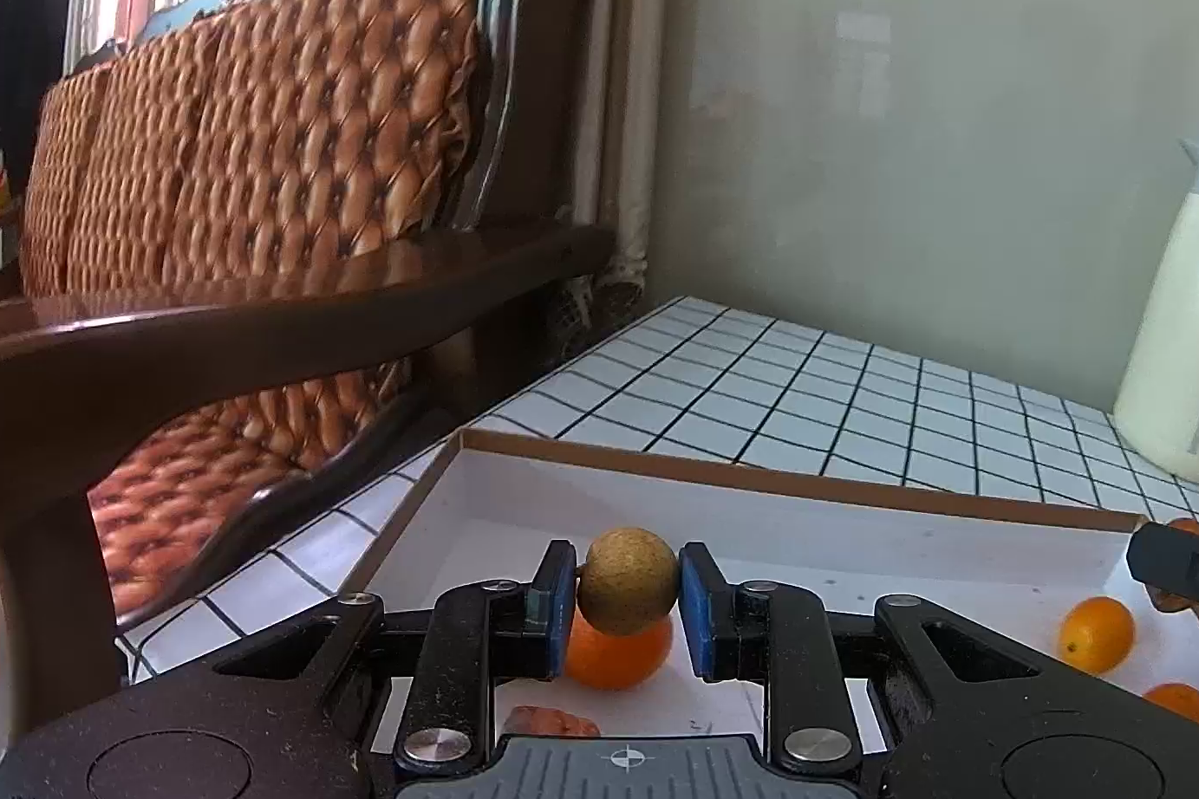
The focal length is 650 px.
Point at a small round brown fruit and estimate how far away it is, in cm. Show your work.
Pixel: (626, 591)
Edge pixels: (628, 528), (628, 635)
Size in pixels = 635 - 528 = 107 px
Physical size ≈ 2.3 cm
Distance = focal length · physical size / size in pixels = 650 · 2.3 / 107 = 14.0 cm
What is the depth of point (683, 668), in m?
0.22
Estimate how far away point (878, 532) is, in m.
0.26
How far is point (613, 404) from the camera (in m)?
0.41
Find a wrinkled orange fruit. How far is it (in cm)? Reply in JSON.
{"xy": [1097, 630], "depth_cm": 20.2}
